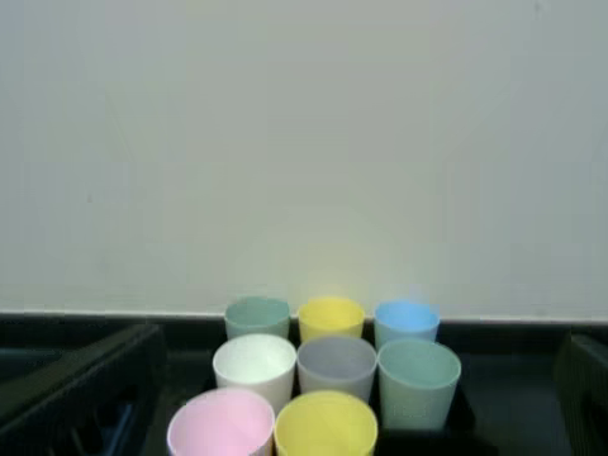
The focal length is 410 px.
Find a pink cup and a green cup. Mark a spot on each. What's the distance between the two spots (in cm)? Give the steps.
Pink cup: pixel (219, 426), depth ~ 32.3 cm
Green cup: pixel (256, 316), depth ~ 48.1 cm
Difference in the image plane ~ 5.4 cm
Depth difference = 48.1 - 32.3 = 15.8 cm
Straight-line distance = sqrt(difference in the image plane**2 + depth difference**2) = sqrt(5.4**2 + 15.8**2) = 16.7 cm
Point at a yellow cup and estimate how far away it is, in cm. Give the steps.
Position in the image: (327, 419)
Edges: (276, 423), (376, 423)
Apparent size = 376 - 276 = 100 px
Physical size ~ 7.5 cm
Distance from the camera = focal length * physical size / apparent size = 410 * 7.5 / 100 = 30.8 cm
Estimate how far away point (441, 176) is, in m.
0.48
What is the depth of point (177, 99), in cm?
45.0
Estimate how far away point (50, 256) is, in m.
0.50
